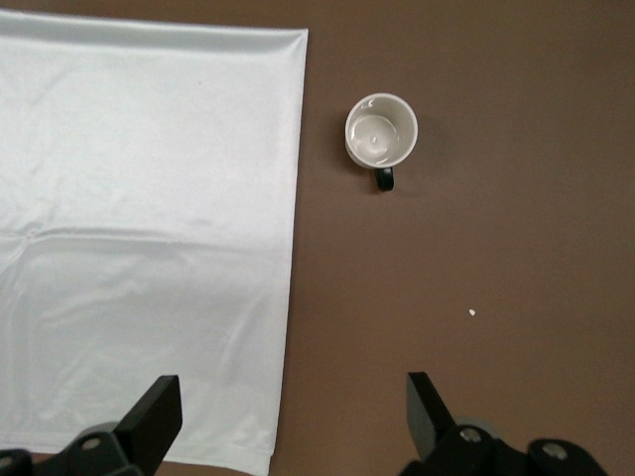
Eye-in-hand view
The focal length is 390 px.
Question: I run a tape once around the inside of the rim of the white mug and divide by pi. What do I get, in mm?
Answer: 87

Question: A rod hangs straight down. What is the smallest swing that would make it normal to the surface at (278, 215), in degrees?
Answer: 1

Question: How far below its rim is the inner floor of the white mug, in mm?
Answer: 76

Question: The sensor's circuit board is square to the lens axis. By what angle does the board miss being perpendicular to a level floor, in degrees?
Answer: 84

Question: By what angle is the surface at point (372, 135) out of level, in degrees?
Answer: 2

